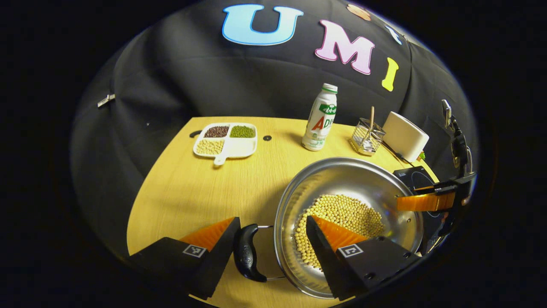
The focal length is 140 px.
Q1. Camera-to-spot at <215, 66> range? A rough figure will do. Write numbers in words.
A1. Three hundred sixty-four millimetres.

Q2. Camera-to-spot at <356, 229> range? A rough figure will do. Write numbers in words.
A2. One hundred eighty-two millimetres.

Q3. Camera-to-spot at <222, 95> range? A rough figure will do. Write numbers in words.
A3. Four hundred fifty-four millimetres.

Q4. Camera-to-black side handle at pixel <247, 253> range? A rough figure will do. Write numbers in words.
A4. Ninety-one millimetres.

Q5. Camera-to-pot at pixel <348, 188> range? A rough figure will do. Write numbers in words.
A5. Two hundred forty-eight millimetres.

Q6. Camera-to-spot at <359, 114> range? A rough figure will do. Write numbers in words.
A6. Six hundred fifty-two millimetres.

